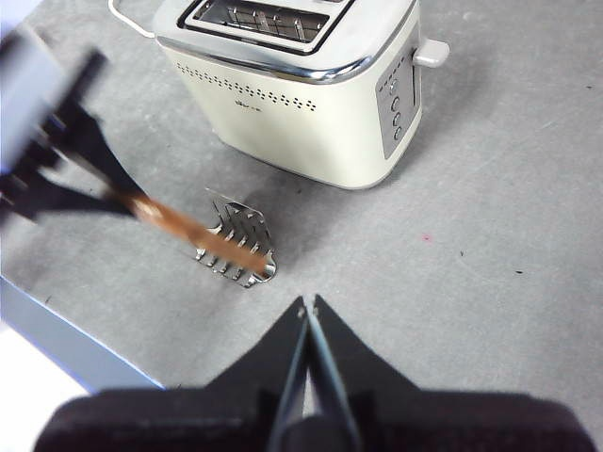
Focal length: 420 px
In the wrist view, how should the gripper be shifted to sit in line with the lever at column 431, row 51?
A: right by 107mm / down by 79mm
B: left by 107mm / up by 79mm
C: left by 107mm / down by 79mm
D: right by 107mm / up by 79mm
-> D
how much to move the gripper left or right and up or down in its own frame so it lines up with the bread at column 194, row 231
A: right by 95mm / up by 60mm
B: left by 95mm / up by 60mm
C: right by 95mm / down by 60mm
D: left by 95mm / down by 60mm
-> D
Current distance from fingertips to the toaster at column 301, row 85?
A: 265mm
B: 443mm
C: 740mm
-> A
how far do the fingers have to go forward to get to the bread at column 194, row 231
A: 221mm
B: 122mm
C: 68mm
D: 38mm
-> A
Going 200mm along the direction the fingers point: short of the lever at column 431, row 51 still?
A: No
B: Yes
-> B
